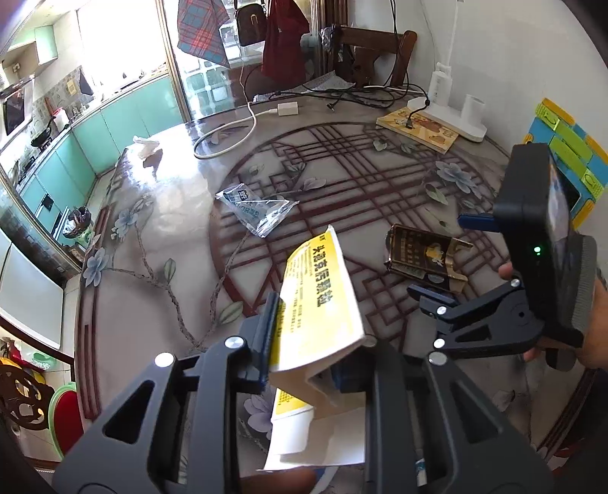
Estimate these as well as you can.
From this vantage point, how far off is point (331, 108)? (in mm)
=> Around 443 millimeters.
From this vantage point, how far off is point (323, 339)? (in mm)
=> Around 73 millimeters.
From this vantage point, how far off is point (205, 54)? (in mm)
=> Around 636 millimeters.
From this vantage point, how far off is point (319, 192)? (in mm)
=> Around 292 millimeters.
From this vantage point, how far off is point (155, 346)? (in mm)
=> Around 177 millimeters.
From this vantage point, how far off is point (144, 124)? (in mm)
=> Around 1781 millimeters.
